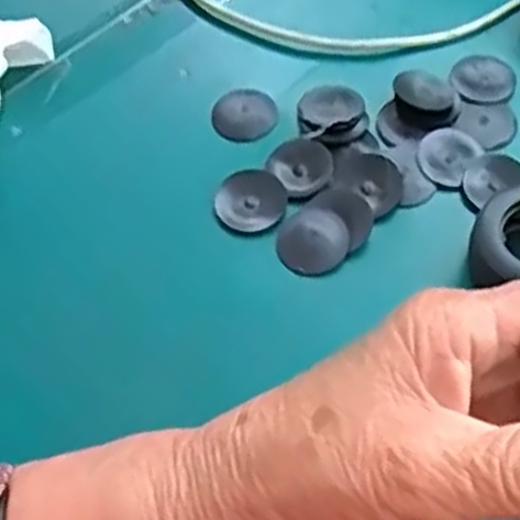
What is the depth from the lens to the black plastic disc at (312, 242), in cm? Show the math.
Edges: (276, 241), (349, 241)
Actual size parallel to the image plane ≈ 2.9 cm
Apparent size = 349 − 276 = 73 px
Focal length ≈ 860 px
Distance = focal length × actual size ÷ apparent size = 860 × 2.9 ÷ 73 = 34.2 cm
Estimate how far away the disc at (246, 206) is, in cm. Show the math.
Edges: (213, 202), (287, 202)
Actual size parallel to the image plane ≈ 3.0 cm
Apparent size = 287 − 213 = 74 px
Distance = focal length × actual size ÷ apparent size = 860 × 3.0 ÷ 74 = 34.9 cm
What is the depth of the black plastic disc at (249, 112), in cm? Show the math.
Edges: (210, 115), (278, 115)
Actual size parallel to the image plane ≈ 2.9 cm
Apparent size = 278 − 210 = 68 px
Distance = focal length × actual size ÷ apparent size = 860 × 2.9 ÷ 68 = 36.7 cm
